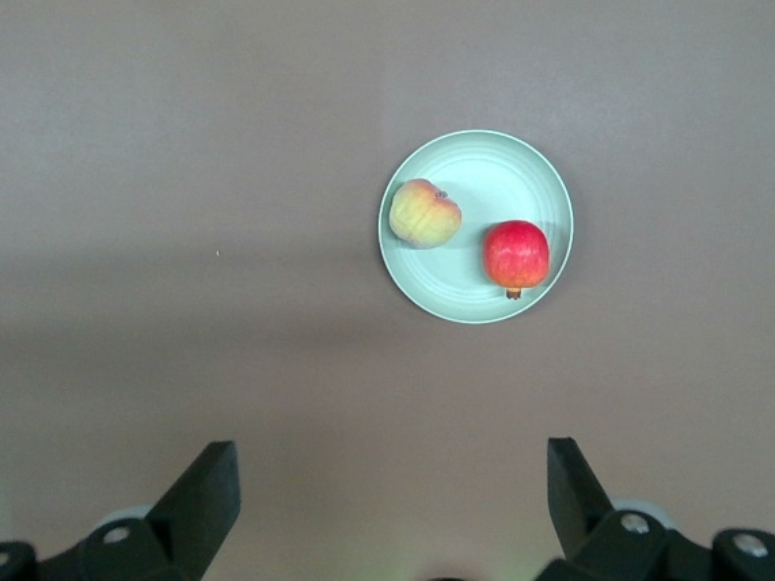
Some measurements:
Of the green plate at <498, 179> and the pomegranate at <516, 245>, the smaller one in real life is the pomegranate.
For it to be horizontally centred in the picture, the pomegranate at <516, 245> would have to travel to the left.
